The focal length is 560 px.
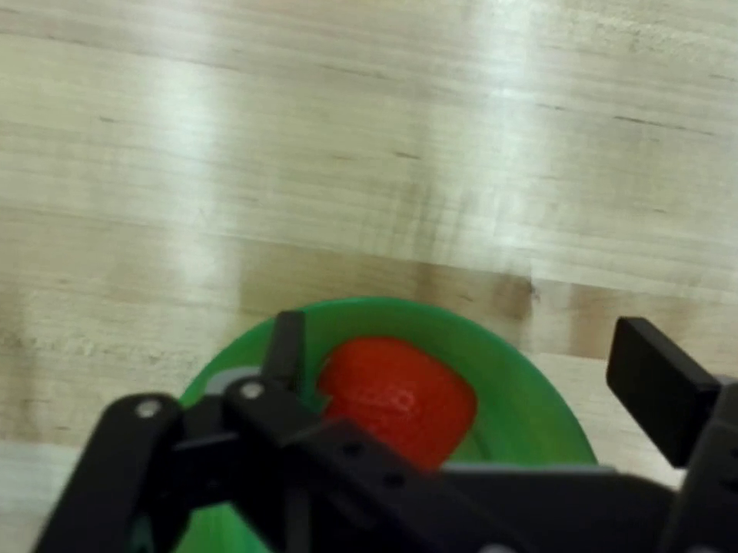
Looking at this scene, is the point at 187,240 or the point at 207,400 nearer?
the point at 207,400

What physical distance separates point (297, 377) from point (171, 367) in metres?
0.08

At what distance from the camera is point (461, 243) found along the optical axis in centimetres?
19.3

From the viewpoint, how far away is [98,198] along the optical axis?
17.9 centimetres

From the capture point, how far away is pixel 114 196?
0.587 ft

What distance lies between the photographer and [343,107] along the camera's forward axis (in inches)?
7.14

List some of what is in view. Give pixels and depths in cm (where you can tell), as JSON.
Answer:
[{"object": "strawberry", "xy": [400, 395], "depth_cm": 15.6}, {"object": "green bowl", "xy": [530, 413]}]

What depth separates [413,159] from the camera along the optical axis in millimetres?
186

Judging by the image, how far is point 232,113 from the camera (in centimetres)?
17.8

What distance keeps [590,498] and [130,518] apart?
0.07 m

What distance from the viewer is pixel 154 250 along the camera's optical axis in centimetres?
18.3

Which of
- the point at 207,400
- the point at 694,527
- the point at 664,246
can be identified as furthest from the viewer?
the point at 664,246

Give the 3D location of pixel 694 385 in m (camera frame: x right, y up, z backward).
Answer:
(0.071, -0.024, -0.125)

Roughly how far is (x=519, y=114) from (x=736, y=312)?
108 mm

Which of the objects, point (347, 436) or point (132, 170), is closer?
point (347, 436)

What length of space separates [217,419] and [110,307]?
9.5 centimetres

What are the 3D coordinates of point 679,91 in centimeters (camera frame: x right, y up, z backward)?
(10.4, 6.2, -19.1)

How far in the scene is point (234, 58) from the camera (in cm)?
17.6
